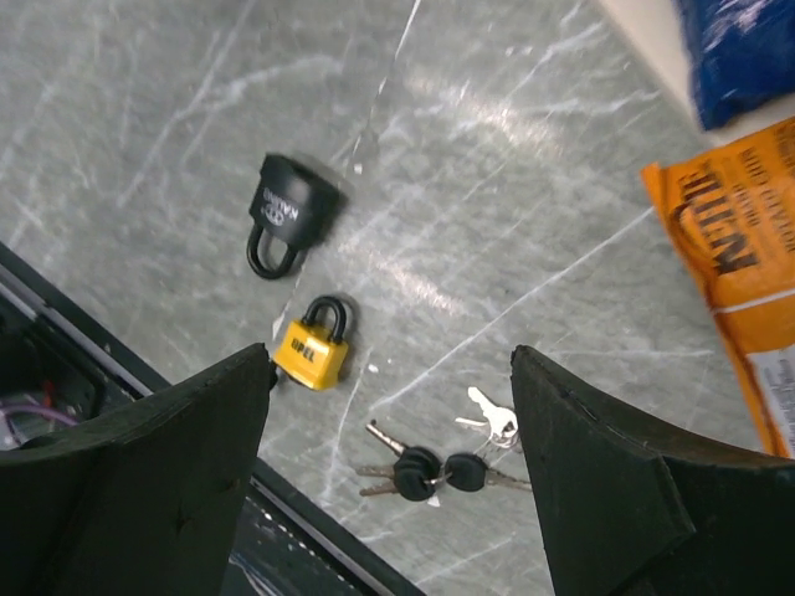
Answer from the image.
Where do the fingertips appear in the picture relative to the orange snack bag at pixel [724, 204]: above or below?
In the picture, the fingertips are below the orange snack bag at pixel [724, 204].
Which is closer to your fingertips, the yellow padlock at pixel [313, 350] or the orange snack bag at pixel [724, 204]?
The nearer one: the orange snack bag.
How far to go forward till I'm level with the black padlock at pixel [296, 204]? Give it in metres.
Roughly 0.178 m ahead of the tips.
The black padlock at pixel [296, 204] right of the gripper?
nope
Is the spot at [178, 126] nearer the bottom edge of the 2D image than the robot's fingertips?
Nope.
